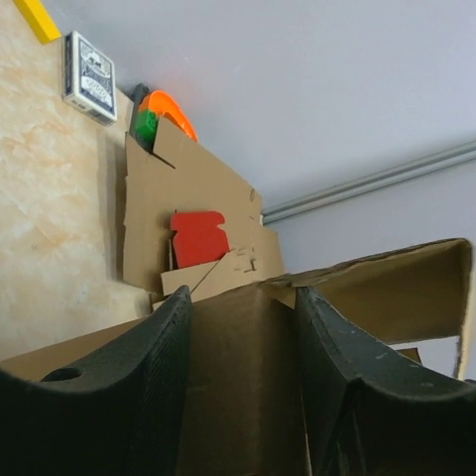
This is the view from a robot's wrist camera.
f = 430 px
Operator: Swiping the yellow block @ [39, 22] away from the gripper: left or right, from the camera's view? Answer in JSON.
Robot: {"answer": "left"}
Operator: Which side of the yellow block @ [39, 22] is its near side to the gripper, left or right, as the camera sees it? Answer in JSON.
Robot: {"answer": "right"}
